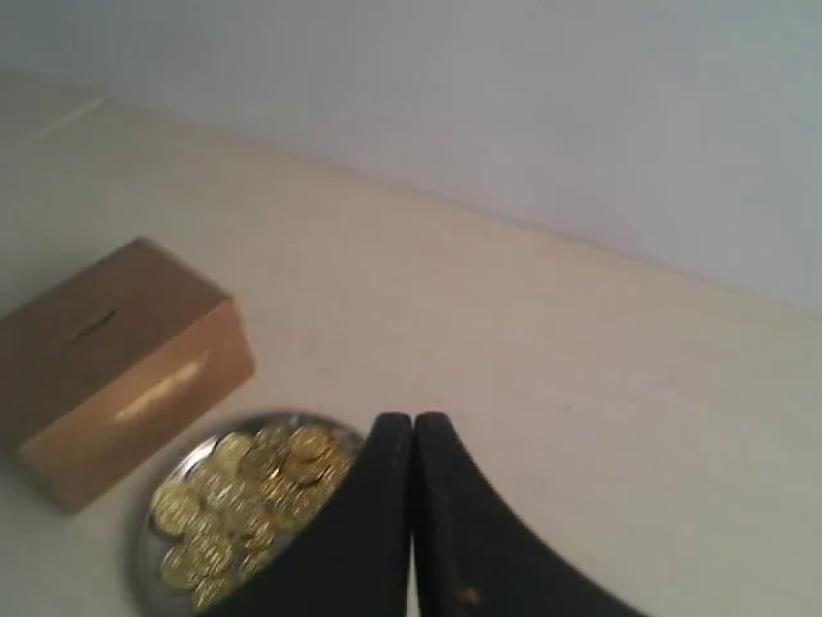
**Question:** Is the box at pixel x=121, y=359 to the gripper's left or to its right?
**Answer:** left

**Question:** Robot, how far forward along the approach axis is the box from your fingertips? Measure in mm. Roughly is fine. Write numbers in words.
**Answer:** three hundred fifty-two millimetres

